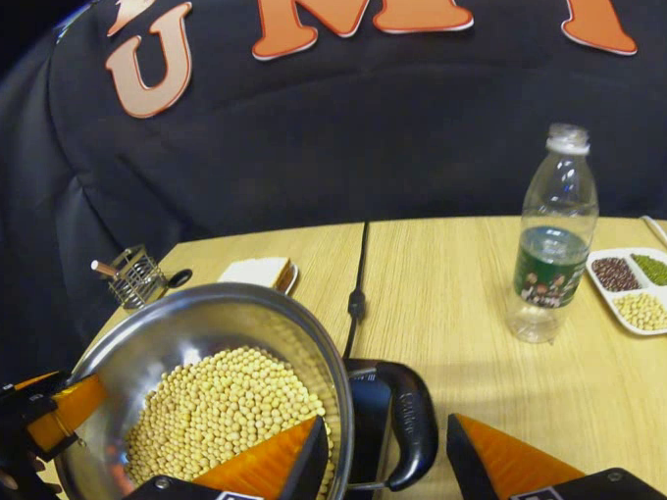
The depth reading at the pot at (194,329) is 27.1 cm.
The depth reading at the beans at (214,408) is 21.7 cm.
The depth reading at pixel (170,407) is 22.7 cm.
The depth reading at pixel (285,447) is 10.6 cm.
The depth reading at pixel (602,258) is 32.9 cm.
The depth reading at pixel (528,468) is 6.6 cm.
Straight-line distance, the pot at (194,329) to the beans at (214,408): 8.8 cm.
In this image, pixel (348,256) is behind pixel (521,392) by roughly 29.9 cm.
